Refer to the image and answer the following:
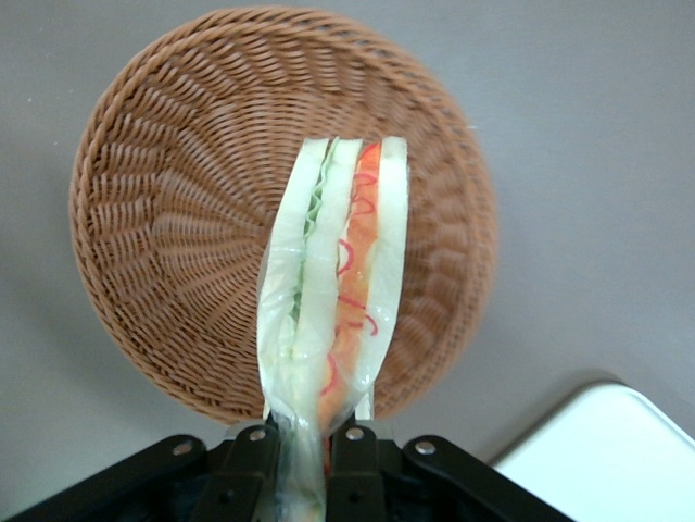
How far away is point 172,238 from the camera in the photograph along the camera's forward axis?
337 millimetres

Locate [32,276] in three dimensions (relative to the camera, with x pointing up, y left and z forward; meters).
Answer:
(-0.009, 0.281, 0.369)

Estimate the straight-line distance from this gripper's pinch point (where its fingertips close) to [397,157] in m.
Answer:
0.10

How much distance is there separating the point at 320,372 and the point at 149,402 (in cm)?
32.3

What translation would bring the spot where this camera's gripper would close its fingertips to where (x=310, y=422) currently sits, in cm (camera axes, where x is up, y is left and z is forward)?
(0.5, 0.0, -3.6)

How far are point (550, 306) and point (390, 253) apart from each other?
0.23m

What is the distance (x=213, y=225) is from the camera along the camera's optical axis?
0.33 metres

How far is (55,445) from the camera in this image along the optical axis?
41.0 centimetres

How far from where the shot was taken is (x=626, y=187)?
0.30 meters

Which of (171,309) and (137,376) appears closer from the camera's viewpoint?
(171,309)

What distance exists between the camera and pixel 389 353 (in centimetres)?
32.4

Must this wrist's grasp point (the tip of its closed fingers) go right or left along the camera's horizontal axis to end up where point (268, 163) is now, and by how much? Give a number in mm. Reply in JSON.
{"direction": "left", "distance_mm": 49}

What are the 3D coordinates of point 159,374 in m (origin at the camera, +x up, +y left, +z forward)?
(-0.082, 0.146, 0.320)

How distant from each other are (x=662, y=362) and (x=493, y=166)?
207 mm

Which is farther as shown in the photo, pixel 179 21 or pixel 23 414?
pixel 23 414

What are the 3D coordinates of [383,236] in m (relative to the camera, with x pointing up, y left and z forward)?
(0.011, -0.012, 0.158)

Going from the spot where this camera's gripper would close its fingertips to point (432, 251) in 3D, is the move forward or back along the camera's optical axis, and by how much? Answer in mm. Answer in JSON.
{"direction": "forward", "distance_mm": 148}

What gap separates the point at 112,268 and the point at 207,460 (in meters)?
0.25

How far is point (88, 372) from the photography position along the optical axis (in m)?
0.39

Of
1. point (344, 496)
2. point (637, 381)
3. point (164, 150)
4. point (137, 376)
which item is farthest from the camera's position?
point (137, 376)

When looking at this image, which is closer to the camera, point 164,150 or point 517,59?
point 517,59

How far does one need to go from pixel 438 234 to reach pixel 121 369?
1.006 ft

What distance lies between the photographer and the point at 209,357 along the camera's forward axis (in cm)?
34.6

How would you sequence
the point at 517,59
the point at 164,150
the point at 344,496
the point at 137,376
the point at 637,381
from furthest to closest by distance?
the point at 137,376 > the point at 637,381 > the point at 164,150 > the point at 517,59 > the point at 344,496

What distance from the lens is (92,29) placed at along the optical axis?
314mm

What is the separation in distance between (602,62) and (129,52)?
1.118 feet

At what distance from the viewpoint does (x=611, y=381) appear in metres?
0.34
